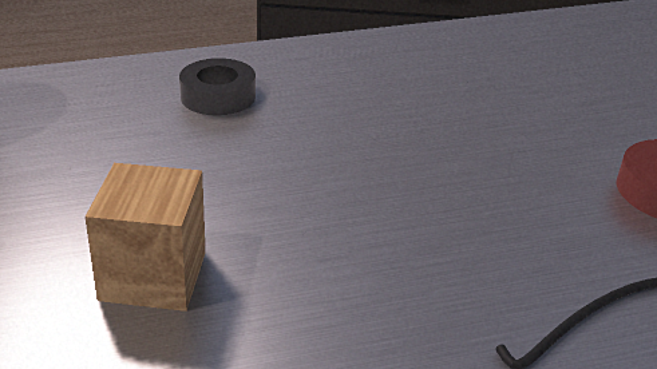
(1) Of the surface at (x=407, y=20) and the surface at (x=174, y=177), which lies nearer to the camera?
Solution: surface at (x=174, y=177)
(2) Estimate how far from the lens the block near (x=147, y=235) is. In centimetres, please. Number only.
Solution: 41.0
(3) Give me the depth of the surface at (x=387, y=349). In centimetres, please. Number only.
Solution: 42.5
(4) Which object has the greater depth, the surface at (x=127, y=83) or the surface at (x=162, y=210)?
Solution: surface at (x=127, y=83)
